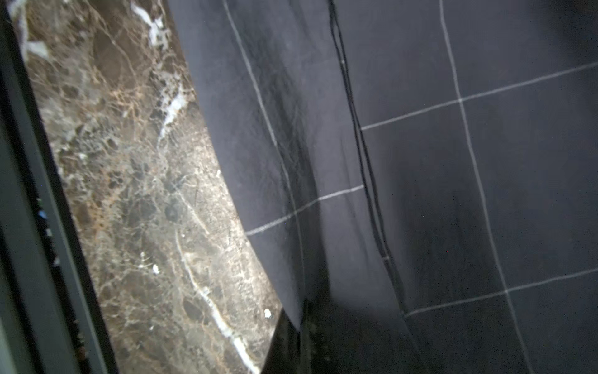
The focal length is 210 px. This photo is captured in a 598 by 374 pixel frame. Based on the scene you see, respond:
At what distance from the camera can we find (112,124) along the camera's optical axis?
12.4 centimetres

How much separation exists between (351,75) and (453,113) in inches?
2.16

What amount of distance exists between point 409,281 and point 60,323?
203 millimetres

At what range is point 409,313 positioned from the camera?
0.110 m

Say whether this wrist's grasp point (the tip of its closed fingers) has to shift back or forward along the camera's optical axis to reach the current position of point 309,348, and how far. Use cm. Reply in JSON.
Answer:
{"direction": "back", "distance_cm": 2.9}

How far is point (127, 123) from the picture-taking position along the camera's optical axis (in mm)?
124

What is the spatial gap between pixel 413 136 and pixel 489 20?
0.062 meters

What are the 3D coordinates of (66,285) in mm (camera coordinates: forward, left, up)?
(124, 136, -52)

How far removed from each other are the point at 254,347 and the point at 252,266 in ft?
0.143

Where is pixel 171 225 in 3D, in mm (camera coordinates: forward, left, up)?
(123, 73, -19)

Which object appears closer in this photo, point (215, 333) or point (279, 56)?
point (279, 56)

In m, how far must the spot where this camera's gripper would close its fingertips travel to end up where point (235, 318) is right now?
0.047

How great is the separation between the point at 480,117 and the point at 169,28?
0.174 meters

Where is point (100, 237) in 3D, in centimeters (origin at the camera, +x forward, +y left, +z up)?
(12.5, 11.7, -2.6)

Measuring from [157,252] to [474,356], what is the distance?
179 mm

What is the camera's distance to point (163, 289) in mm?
124

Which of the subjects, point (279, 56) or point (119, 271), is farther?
point (119, 271)

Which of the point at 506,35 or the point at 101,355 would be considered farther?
the point at 101,355

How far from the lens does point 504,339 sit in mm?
105

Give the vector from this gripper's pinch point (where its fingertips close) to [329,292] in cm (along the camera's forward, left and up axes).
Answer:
(1.8, -1.7, 0.0)

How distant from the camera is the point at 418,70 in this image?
0.106 m

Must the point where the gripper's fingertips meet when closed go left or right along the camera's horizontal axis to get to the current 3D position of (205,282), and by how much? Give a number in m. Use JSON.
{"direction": "left", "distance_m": 0.053}

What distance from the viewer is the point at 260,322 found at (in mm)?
120

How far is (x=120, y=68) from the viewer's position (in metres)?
0.124

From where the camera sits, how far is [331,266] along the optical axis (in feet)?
0.370
